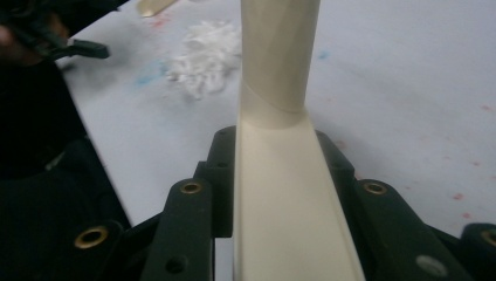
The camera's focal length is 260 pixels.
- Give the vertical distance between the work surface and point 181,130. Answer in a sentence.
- Point 181,130 is 0.0cm above the work surface.
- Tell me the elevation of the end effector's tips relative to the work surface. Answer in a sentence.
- The fingertips are 7.1cm off the work surface.
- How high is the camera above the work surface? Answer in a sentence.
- The lens's height over the work surface is 16.3cm.
